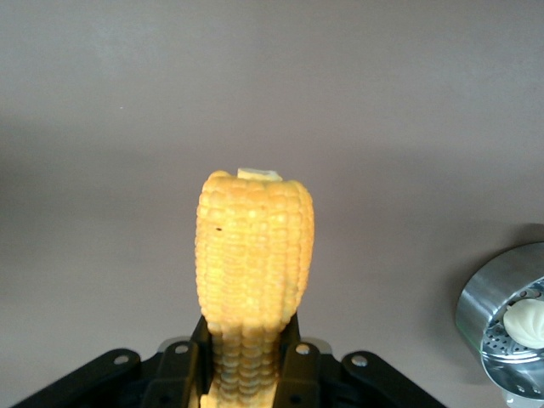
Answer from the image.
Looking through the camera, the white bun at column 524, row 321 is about 512 mm away.
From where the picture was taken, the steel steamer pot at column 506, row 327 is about 540 mm away.
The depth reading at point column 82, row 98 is 452 mm.
